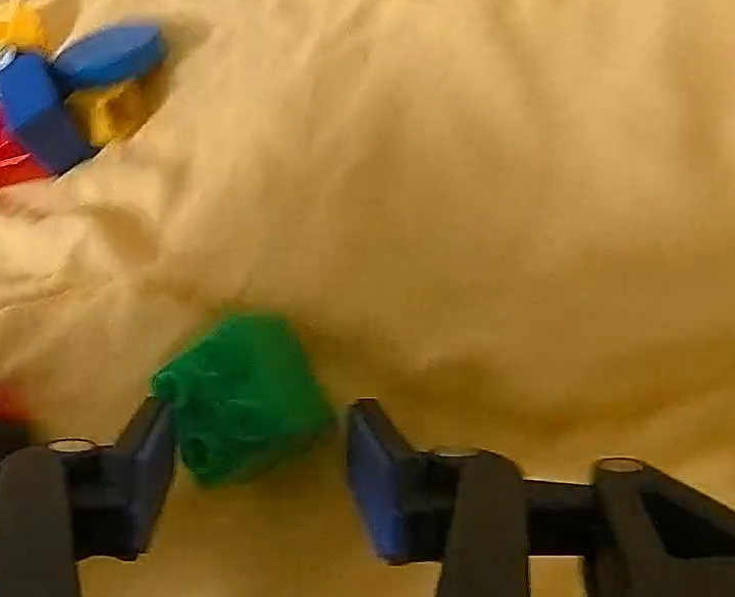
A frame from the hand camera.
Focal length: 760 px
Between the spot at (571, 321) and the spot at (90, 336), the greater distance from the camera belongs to the spot at (90, 336).
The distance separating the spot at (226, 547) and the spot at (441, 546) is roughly 3.3in.
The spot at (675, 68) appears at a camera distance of 7.0in.
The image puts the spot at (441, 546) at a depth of 4.1in.
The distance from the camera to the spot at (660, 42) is 7.2in.
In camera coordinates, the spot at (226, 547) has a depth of 6.8in.
